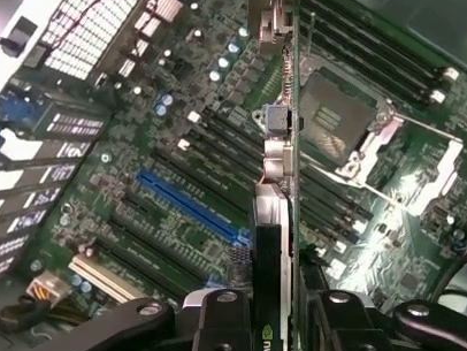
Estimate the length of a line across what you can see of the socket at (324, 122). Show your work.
Actual size ~ 4.6 cm
Edges: (311, 141), (345, 94)
Size in pixels = sqrt((345 - 311)**2 + (141 - 94)**2) = 58 px
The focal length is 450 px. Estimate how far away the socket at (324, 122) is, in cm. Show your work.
Distance from the camera = focal length * actual size / size in pixels = 450 * 4.6 / 58 = 35.7 cm
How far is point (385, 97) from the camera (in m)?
0.355
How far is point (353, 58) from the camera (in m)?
0.356
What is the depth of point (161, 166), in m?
0.355
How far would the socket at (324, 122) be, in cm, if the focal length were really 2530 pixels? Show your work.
Distance from the camera = focal length * actual size / size in pixels = 2530 * 4.6 / 58 = 200.7 cm
